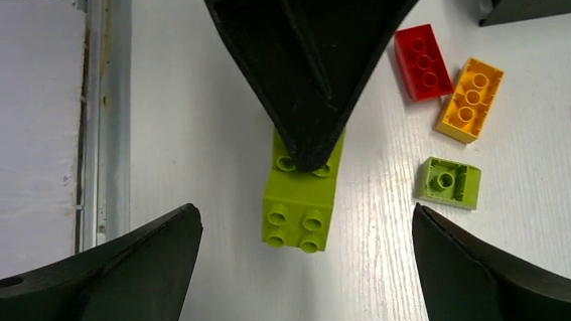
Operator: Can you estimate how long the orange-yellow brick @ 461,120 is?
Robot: around 6.7 centimetres
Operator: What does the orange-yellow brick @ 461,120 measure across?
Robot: around 3.1 centimetres
